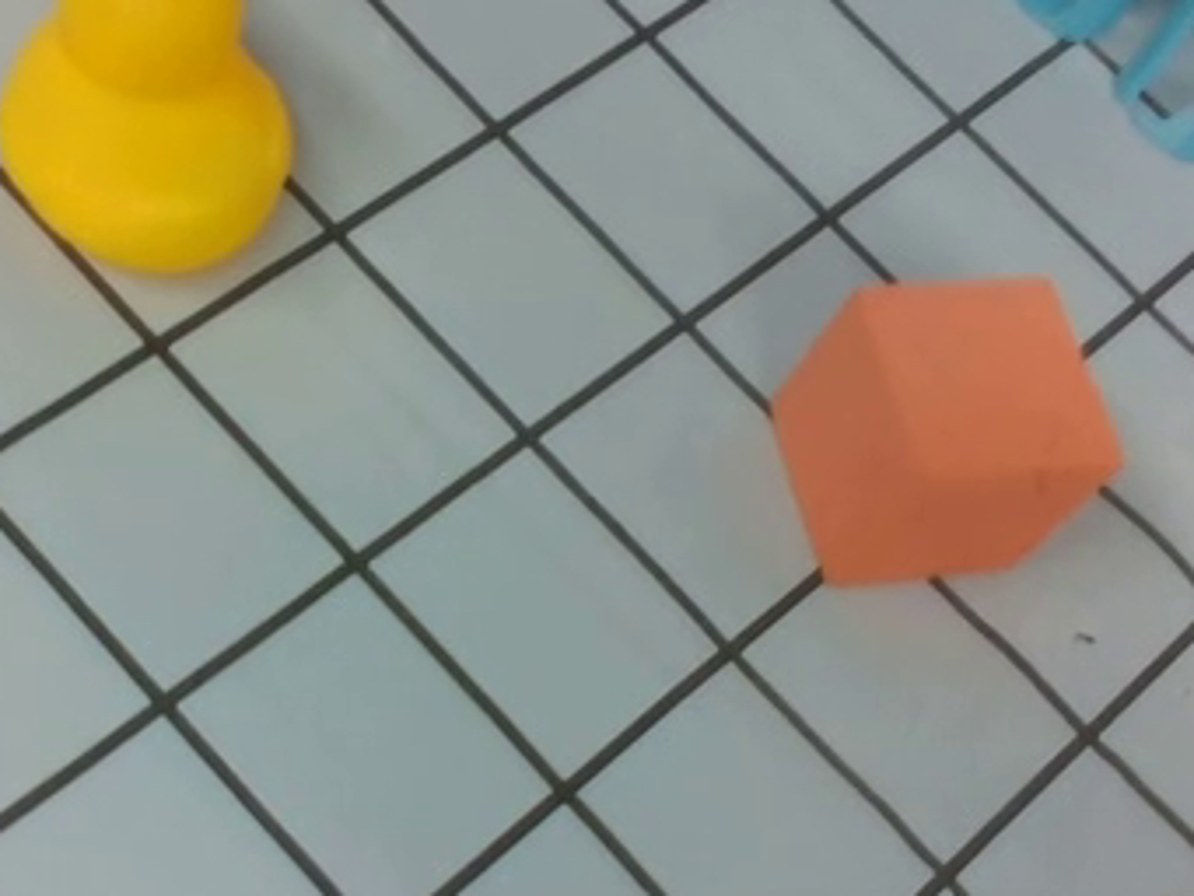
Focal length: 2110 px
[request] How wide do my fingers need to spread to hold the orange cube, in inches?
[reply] 2.0 in
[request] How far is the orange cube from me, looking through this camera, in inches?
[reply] 13.0 in
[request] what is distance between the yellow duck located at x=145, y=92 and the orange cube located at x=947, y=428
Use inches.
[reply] 5.4 in
